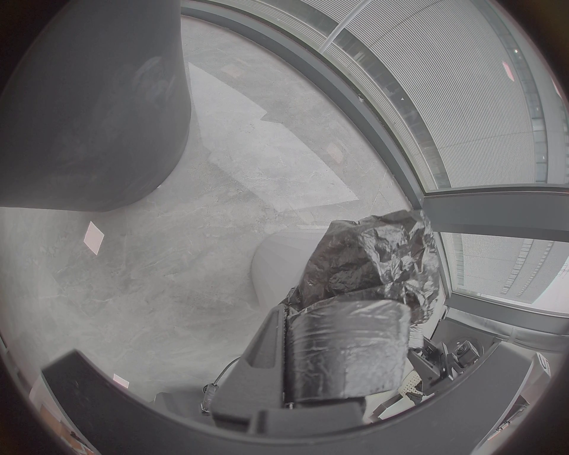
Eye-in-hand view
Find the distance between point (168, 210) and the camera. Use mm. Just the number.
261
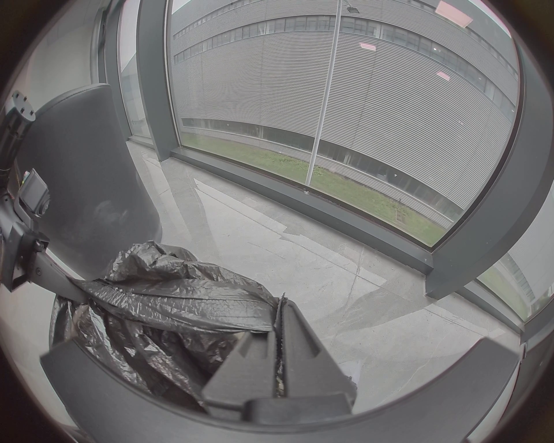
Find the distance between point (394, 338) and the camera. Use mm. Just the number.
240
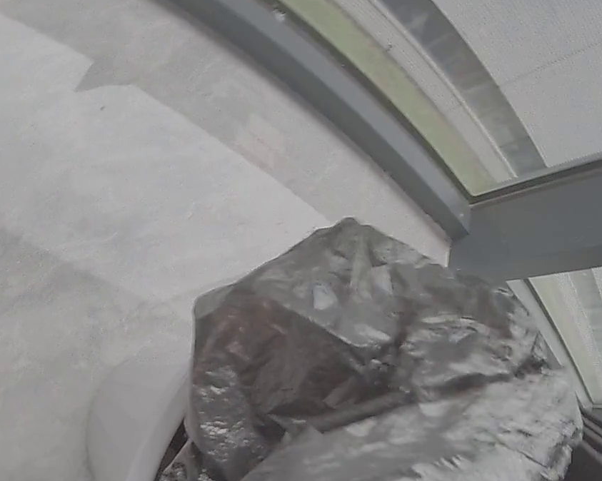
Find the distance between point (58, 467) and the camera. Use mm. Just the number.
243
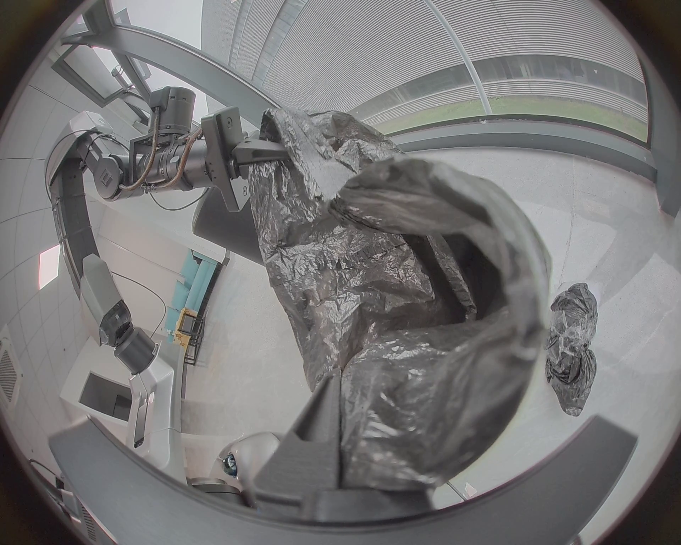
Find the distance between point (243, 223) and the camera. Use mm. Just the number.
391
